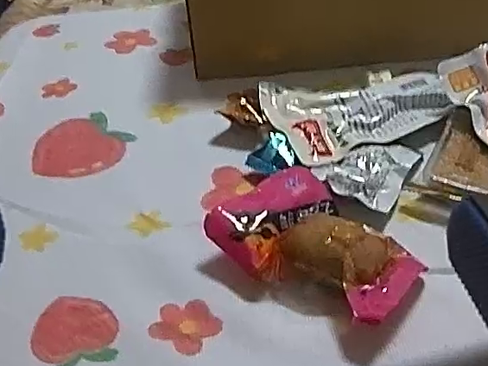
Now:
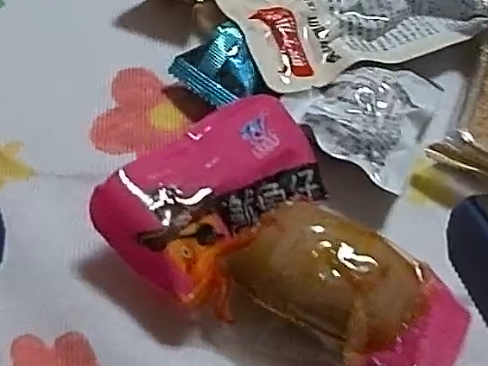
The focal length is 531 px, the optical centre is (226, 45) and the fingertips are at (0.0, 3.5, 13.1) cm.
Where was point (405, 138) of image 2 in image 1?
[390, 182]
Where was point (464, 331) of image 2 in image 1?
[417, 272]
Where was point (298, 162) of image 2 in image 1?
[320, 198]
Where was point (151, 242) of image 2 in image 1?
[236, 238]
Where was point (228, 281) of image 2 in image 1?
[279, 256]
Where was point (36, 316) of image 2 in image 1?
[175, 293]
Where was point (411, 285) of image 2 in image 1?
[381, 247]
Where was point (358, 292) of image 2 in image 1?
[347, 248]
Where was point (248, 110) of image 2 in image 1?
[288, 174]
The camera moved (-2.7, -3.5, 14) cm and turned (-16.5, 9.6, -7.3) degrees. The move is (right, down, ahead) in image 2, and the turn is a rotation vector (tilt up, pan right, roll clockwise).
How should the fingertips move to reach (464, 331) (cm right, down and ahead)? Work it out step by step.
Match in image 1: (417, 272)
Lens distortion: significant, but it mostly cancels in the depth
Without the rotation = (417, 272) rotated by (16.5, -9.6, 7.3) degrees = (293, 116)
Parallax in y = 116 - 331 = -215 px
Pixels from centre = 116 - 45 = 71 px
Depth = (focal length · move down - pixels from centre · move ahead) / parallax = (531 · (-3.5) - 71 · 14) / (-215) = (-1858.5 - 994) / (-215) = -2852.5 / (-215) = 13.3 cm
Right of the camera ≈ 7.3 cm
Down from the camera ≈ 8.7 cm
From the fingertips = (right, down, depth) - fingertips = (7.3, 8.7, 13.3) - (0.0, 3.5, 13.1) = (7.3, 5.2, 0.2) cm
Would the fingertips close on that exact spot? no
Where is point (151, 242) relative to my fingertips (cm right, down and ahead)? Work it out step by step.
Match in image 1: (236, 238)
Lens distortion: significant, but it mostly cancels in the depth
Without the rotation = (236, 238) rotated by (16.5, -9.6, 7.3) degrees = (134, 73)
Parallax in y = 73 - 242 = -169 px
Pixels from centre = 73 - 45 = 28 px
Depth = (focal length · move down - pixels from centre · move ahead) / parallax = (531 · (-3.5) - 28 · 14) / (-169) = (-1858.5 - 392) / (-169) = -2250.5 / (-169) = 13.3 cm
Right of the camera ≈ -2.0 cm
Down from the camera ≈ 5.2 cm
From the fingertips = (right, down, depth) - fingertips = (-2.0, 5.2, 13.3) - (0.0, 3.5, 13.1) = (-2.0, 1.7, 0.2) cm
Would the fingertips close on that exact spot? maybe
